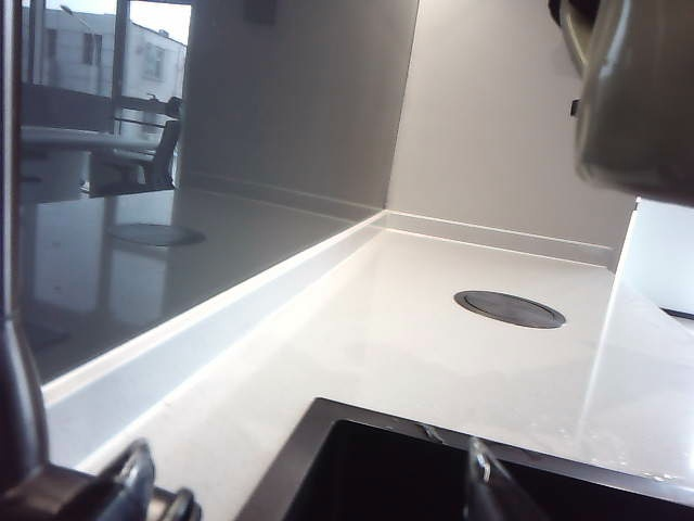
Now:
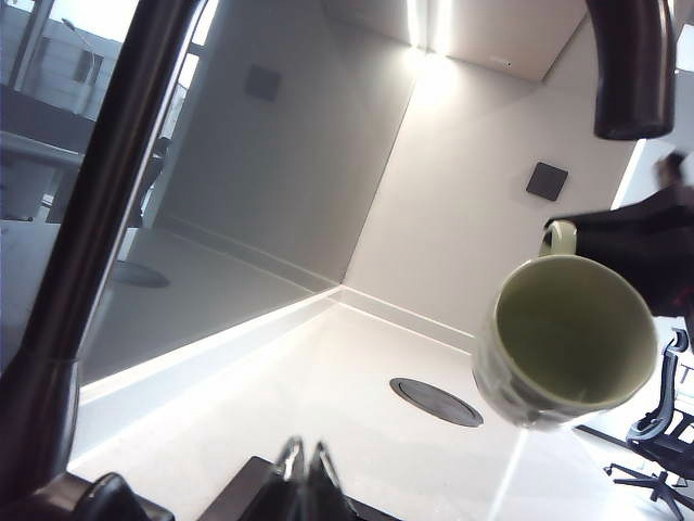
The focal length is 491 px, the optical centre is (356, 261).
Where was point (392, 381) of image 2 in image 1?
[456, 296]
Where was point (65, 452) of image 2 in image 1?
[36, 438]
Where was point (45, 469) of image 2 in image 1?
[10, 466]
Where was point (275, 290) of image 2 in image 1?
[313, 223]
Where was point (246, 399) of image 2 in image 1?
[302, 340]
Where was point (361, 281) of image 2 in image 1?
[405, 202]
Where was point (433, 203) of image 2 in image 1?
[467, 100]
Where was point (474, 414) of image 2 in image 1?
[553, 314]
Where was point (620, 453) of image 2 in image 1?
out of view
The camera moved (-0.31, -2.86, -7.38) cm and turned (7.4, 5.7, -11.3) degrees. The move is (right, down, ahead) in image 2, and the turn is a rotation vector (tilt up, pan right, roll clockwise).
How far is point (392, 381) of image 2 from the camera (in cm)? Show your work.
Same point in image 1: (456, 296)
Lens distortion: small
Without the rotation = (456, 296) rotated by (-7.4, -5.7, 11.3) degrees = (393, 374)
Shift in y = 374 - 381 = -7 px, too small to triangulate
Depth by eye ≈ 86.4 cm
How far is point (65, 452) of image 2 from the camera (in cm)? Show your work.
Same point in image 1: (36, 438)
Lens distortion: small
Without the rotation = (36, 438) rotated by (-7.4, -5.7, 11.3) degrees = (-98, 449)
Shift in x = -98 - 65 = -163 px
Pixels from centre = -98 - 356 = -454 px
Depth = (focal length · move right - pixels from centre · move ahead) / shift = (491 · (-0.31) - (-454) · (-7.38)) / (-163) = (-152.21 - 3350.52) / (-163) = -3502.73 / (-163) = 21.5 cm
